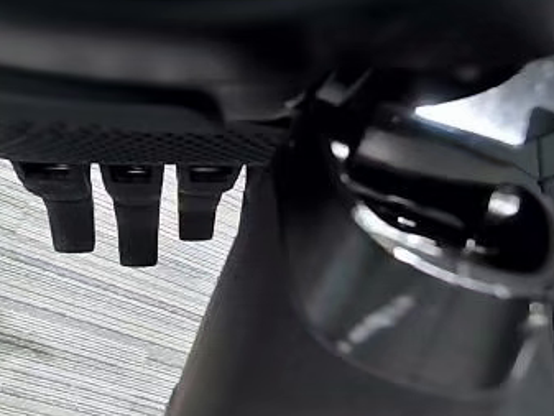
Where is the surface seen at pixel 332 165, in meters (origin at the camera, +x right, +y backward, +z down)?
(0.008, -0.071, -0.006)

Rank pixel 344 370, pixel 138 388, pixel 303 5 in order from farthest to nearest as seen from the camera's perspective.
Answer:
pixel 138 388 > pixel 344 370 > pixel 303 5

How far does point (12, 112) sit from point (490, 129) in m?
0.066

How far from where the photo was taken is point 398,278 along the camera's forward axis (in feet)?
0.217

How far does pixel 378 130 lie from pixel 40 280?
0.582 metres

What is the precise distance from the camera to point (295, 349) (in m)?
0.075

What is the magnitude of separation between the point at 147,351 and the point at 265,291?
0.593 meters

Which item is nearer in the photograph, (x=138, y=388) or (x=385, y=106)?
(x=385, y=106)

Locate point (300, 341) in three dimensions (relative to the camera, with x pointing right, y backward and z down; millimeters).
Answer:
(3, -74, 20)

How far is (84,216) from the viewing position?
0.502 feet

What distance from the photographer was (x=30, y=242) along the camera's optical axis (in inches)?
22.34

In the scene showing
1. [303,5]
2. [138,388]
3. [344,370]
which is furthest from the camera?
[138,388]

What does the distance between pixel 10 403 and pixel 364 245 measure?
58.5cm

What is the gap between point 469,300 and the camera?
2.57 inches

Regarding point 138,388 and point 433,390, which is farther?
point 138,388

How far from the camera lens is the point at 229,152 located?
83 mm

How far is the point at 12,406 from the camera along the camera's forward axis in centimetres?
51.8

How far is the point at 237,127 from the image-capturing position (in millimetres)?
74

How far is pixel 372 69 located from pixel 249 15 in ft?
0.064

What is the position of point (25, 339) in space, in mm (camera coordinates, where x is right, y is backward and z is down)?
(-288, -540, 152)

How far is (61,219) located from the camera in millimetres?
150

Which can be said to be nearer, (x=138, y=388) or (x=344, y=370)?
(x=344, y=370)
